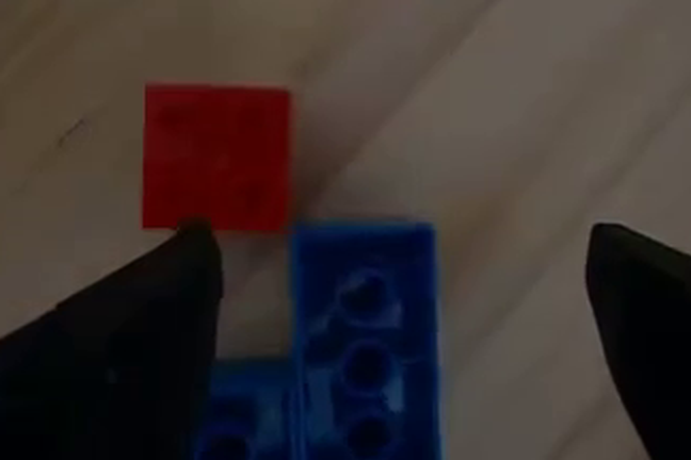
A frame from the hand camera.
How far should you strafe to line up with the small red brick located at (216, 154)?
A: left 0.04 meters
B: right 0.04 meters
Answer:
A
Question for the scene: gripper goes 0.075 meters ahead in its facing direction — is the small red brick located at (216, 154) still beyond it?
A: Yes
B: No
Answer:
B
